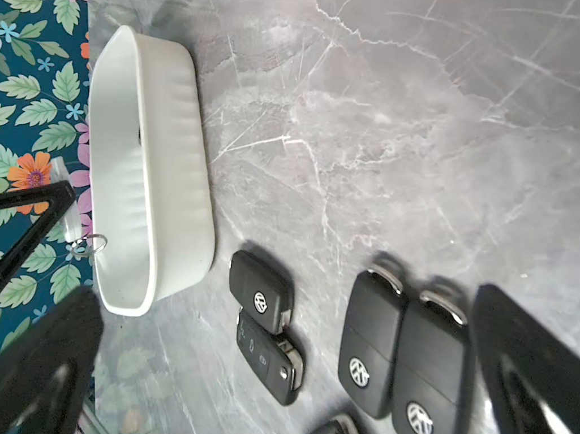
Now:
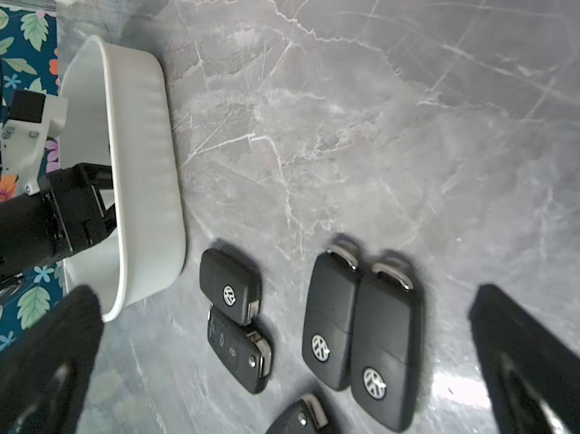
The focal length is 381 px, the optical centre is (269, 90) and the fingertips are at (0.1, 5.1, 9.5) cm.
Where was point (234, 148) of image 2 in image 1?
[267, 149]
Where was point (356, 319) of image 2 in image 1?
[400, 347]
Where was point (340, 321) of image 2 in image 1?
[381, 348]
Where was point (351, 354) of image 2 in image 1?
[393, 383]
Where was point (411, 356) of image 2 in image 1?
[463, 397]
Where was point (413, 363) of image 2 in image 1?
[465, 404]
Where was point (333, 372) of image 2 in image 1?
[372, 399]
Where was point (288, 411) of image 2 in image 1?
[321, 429]
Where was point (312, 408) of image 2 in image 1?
[346, 430]
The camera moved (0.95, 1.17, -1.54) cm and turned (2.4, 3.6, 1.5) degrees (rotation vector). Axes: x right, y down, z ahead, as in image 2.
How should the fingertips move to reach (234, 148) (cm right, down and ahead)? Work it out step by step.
In image 1: (267, 149)
Lens distortion: small
With the camera's turn undone = (267, 149) rotated by (-2.4, -3.6, -1.5) degrees = (245, 166)
Shift in y = 166 − 148 = 18 px
Pixels from centre = 166 − 90 = 76 px
Depth = (focal length × move down − pixels from centre × move ahead) / shift = (381 × 1.17 − 76 × (-1.54)) / 18 = (445.77 − (-117.04)) / 18 = 562.81 / 18 = 31.3 cm
Right of the camera ≈ -2.8 cm
Down from the camera ≈ 4.4 cm
Offset = (right, down, depth) − fingertips = (-2.8, 4.4, 31.3) − (0.1, 5.1, 9.5) = (-2.9, -0.7, 21.8) cm
Between the fingers? no
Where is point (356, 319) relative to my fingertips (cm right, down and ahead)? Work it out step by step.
In image 1: (400, 347)
Lens distortion: small
With the camera's turn undone = (400, 347) rotated by (-2.4, -3.6, -1.5) degrees = (384, 362)
Shift in y = 362 − 319 = 43 px
Pixels from centre = 362 − 90 = 272 px
Depth = (focal length × move down − pixels from centre × move ahead) / shift = (381 × 1.17 − 272 × (-1.54)) / 43 = (445.77 − (-418.88)) / 43 = 864.65 / 43 = 20.1 cm
Right of the camera ≈ 4.6 cm
Down from the camera ≈ 11.3 cm
Offset = (right, down, depth) − fingertips = (4.6, 11.3, 20.1) − (0.1, 5.1, 9.5) = (4.5, 6.2, 10.6) cm
Between the fingers? no
